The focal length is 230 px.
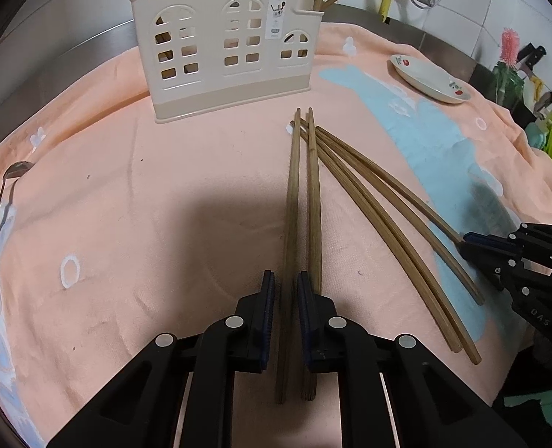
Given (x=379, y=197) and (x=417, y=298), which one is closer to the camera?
(x=417, y=298)

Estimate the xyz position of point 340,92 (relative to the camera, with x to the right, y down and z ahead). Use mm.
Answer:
(84, -175, 259)

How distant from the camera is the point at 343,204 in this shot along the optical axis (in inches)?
6.31

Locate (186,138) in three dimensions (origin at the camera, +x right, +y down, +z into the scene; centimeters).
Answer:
(-8.3, -7.9, 19.0)

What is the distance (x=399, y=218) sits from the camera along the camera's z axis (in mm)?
157

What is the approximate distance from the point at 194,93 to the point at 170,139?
5.5cm

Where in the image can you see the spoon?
[16, 169]

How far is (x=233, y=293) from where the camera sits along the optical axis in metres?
0.123

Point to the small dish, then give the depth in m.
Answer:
(430, 79), 0.343 m

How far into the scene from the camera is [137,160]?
17.2cm

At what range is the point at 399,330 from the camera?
0.114m

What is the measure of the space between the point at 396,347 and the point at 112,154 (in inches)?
10.12

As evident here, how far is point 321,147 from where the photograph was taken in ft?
0.617

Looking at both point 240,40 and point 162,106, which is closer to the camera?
point 240,40

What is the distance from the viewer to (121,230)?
137 millimetres

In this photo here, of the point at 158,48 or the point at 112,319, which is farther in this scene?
the point at 158,48

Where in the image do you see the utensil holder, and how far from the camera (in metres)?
(224, 51), 0.167 metres

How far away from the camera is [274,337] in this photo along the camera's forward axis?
114 mm

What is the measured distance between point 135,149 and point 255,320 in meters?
0.193

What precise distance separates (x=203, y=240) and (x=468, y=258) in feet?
0.677
